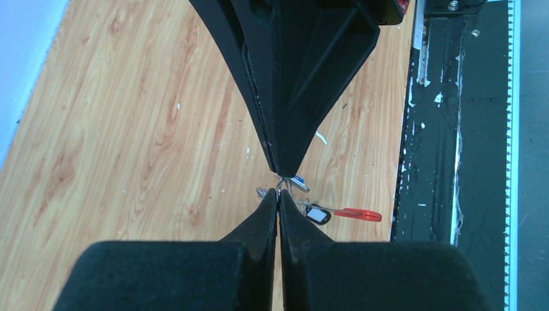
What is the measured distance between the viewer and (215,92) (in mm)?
459

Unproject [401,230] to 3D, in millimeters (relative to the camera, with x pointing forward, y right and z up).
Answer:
(344, 151, -90)

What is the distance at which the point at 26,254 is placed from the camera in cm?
46.9

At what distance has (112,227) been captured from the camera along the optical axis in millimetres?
444

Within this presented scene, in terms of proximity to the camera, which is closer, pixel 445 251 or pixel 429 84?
pixel 445 251

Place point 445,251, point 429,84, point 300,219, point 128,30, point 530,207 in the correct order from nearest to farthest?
point 445,251
point 300,219
point 530,207
point 429,84
point 128,30

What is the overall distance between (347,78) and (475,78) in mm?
335

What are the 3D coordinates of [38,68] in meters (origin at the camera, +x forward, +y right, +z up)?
(0.582, -0.508, 0.189)

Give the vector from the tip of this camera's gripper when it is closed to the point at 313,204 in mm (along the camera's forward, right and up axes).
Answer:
(221, 45, -42)

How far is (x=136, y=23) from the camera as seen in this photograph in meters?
0.543

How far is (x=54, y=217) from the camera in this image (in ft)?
1.559

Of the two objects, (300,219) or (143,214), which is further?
(143,214)

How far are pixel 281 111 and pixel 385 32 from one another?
379 mm

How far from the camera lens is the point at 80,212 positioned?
0.465 m

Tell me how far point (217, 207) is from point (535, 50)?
1.557ft

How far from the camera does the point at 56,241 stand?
0.462m

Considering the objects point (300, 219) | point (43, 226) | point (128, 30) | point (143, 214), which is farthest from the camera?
point (128, 30)

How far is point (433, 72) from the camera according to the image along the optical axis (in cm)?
38.3

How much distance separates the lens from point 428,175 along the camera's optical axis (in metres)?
0.352

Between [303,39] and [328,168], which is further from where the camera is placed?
[328,168]

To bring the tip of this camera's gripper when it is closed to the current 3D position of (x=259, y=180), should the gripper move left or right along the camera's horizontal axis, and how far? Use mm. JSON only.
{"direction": "left", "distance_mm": 27}

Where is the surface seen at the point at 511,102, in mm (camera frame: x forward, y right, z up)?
(349, 293, 71)

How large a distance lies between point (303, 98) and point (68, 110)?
586mm

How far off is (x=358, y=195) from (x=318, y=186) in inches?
2.13

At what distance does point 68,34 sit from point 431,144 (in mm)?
722

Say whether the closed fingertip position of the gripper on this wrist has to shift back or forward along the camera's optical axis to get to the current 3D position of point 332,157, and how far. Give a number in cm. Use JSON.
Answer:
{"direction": "forward", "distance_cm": 23.8}

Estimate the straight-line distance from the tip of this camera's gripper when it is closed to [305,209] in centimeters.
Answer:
23.4
